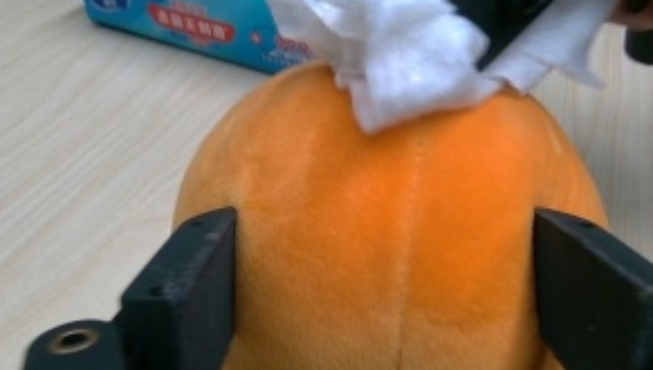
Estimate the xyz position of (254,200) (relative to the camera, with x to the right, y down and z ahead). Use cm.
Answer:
(-1.3, 0.3, 9.3)

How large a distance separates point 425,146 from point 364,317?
0.105ft

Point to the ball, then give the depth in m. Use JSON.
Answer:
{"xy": [393, 276], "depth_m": 0.080}

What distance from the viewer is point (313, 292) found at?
83 mm

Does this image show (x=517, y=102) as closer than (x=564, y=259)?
No

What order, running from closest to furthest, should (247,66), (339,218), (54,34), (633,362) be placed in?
(633,362), (339,218), (247,66), (54,34)

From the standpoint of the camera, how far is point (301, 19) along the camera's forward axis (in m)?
0.108

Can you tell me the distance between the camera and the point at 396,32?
9.6cm

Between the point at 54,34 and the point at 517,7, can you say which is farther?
the point at 54,34

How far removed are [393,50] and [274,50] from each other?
20.0 centimetres

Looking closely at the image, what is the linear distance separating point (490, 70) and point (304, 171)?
55 millimetres

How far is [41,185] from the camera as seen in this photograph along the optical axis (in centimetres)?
23.1

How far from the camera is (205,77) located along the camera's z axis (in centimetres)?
30.1

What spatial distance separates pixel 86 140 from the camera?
0.838 feet

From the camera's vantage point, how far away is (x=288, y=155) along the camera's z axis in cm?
9.4

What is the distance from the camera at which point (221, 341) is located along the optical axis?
82mm

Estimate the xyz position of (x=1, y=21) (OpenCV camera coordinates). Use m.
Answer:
(-0.222, -0.112, 0.343)

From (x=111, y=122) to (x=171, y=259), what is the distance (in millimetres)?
218
